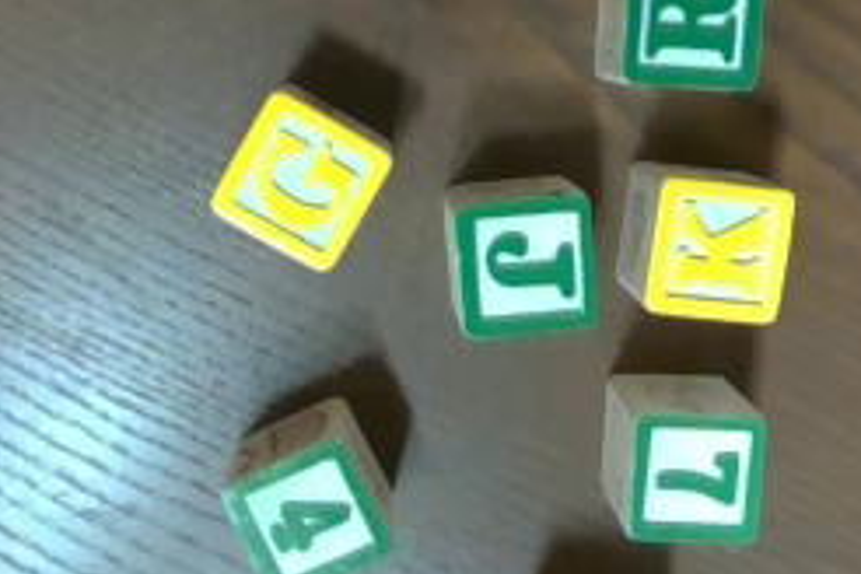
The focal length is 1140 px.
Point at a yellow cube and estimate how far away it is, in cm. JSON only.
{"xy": [306, 169], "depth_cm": 24.6}
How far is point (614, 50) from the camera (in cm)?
25.3
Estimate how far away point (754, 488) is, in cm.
25.5
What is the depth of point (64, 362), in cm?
27.8
